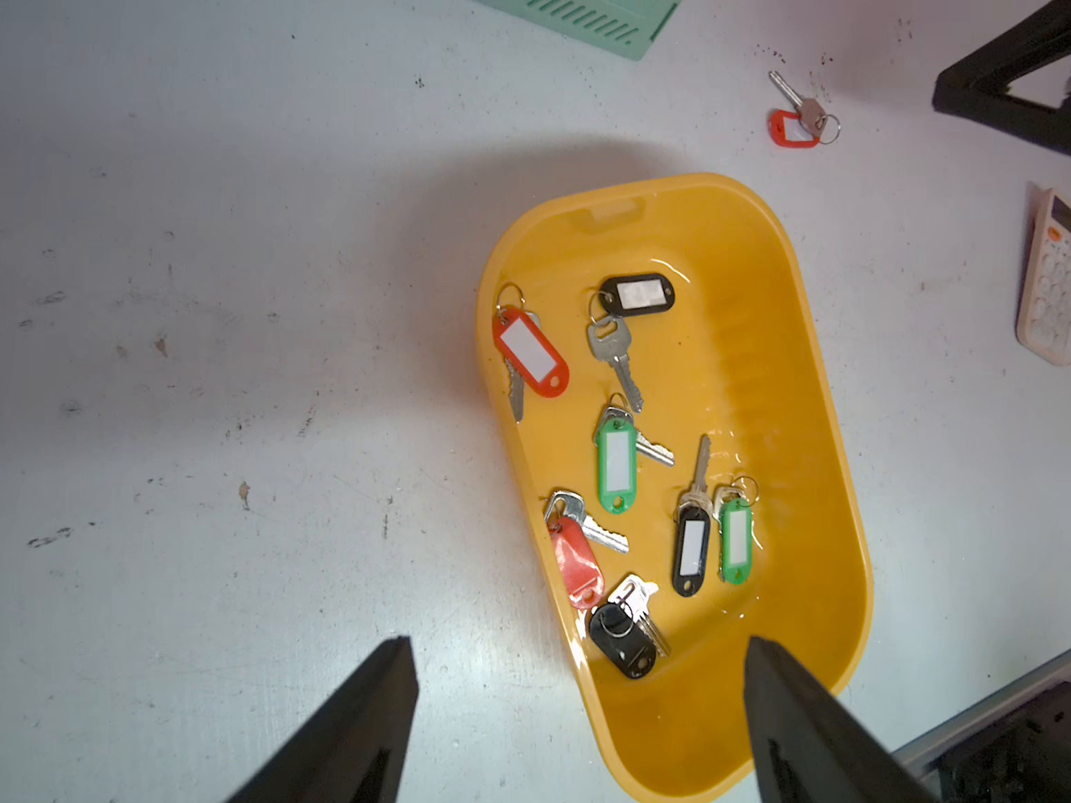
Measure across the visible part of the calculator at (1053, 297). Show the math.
Real span: about 14.1 cm
Edges: (1044, 359), (1069, 204)
Span in the image = sqrt((1069 - 1044)^2 + (359 - 204)^2) = 157 px
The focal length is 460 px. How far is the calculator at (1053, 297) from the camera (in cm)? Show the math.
Distance = focal length * real span / span in the image = 460 * 14.1 / 157 = 41.3 cm
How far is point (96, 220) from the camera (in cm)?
17.5
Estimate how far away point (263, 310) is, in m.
0.195
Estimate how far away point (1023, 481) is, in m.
0.415
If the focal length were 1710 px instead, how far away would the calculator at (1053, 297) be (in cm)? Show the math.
Distance = focal length * real span / span in the image = 1710 * 14.1 / 157 = 153.6 cm
